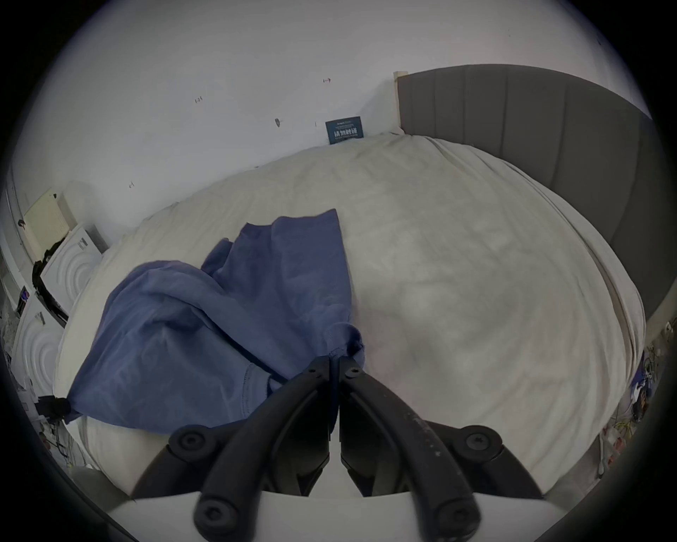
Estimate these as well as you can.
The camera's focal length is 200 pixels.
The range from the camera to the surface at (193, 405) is 5.6 inches.
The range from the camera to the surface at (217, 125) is 26.9 inches.
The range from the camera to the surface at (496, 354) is 5.3 inches.
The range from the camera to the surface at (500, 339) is 5.6 inches.
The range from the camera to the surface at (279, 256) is 10.3 inches.
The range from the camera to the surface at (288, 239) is 11.1 inches.
